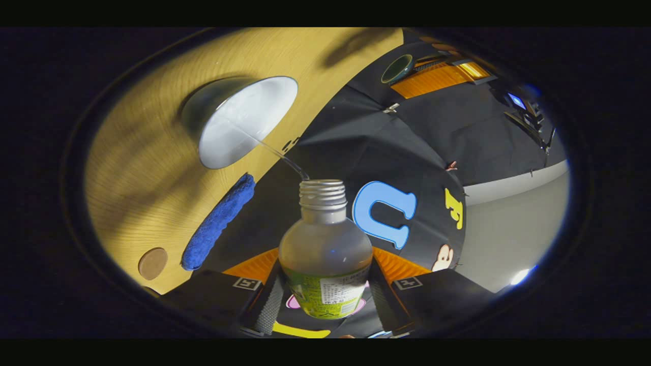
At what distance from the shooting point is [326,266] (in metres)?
0.08

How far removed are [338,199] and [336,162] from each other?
1.783 feet

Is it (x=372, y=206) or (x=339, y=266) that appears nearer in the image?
(x=339, y=266)

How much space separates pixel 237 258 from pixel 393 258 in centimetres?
49.8

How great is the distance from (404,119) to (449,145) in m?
0.26

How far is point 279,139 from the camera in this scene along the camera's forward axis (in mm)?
384

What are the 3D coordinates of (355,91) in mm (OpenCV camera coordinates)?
(126, -465, 571)

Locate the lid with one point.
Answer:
(398, 68)

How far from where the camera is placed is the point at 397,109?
1.873 feet

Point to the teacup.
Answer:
(244, 119)

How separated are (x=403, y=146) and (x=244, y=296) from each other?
691 mm

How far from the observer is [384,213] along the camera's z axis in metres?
0.61

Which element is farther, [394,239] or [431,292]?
[394,239]

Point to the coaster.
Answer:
[152, 263]

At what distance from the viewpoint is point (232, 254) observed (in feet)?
1.35

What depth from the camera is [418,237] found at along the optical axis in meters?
0.61

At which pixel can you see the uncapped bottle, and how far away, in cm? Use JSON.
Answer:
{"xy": [325, 244], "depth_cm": 8.3}

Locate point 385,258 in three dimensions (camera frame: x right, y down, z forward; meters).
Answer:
(0.043, 0.059, 0.101)

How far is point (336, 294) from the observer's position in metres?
0.08

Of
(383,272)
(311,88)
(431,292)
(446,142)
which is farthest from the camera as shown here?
(446,142)

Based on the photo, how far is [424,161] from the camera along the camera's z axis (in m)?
0.59
